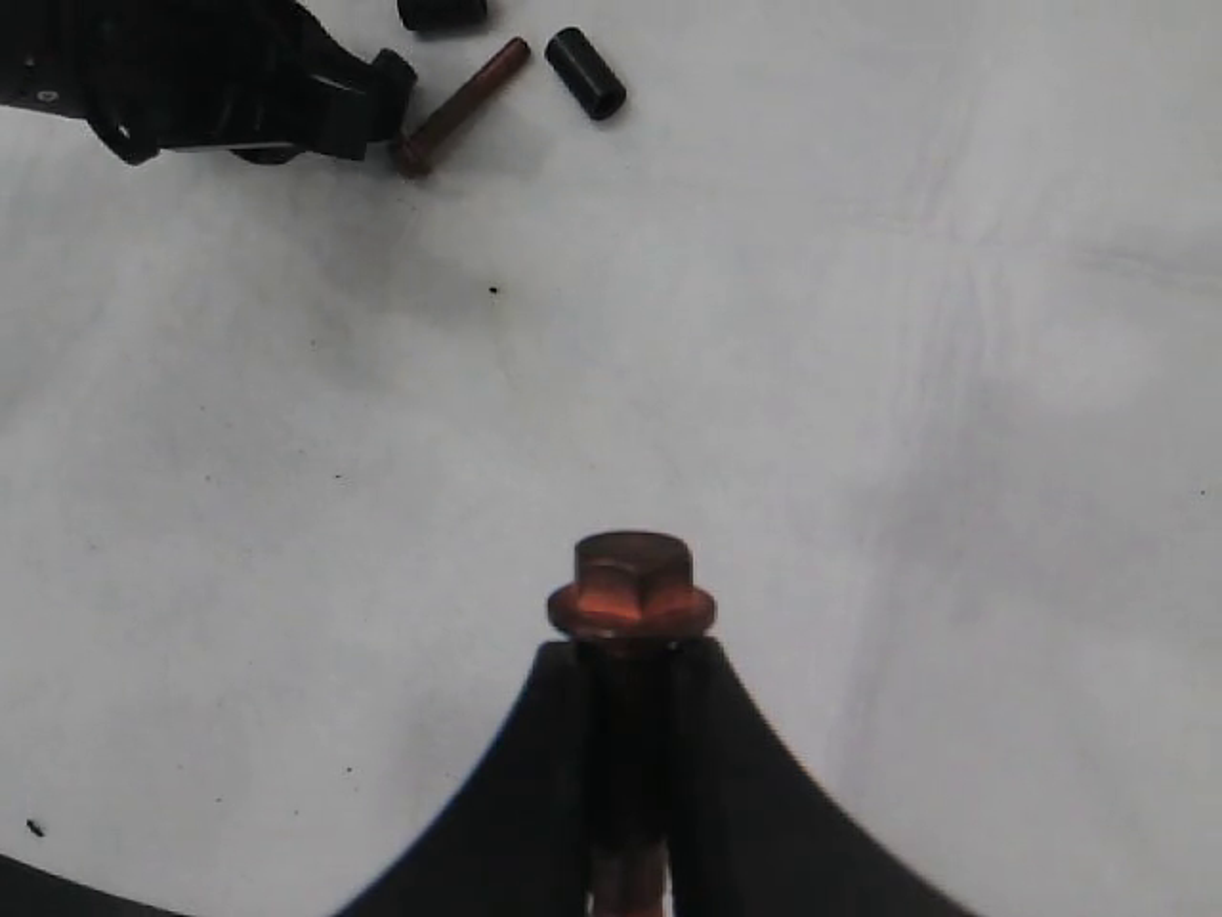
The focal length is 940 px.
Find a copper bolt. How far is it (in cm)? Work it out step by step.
Position in the image: (413, 153)
Opposite edges: (400, 170), (526, 44)
Apparent size = sqrt((526 - 400)**2 + (170 - 44)**2) = 178 px
True size ~ 7.6 cm
Distance from the camera = focal length * true size / apparent size = 940 * 7.6 / 178 = 40.1 cm
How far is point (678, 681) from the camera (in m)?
0.10
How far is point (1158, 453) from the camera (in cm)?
34.1
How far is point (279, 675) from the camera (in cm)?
35.8
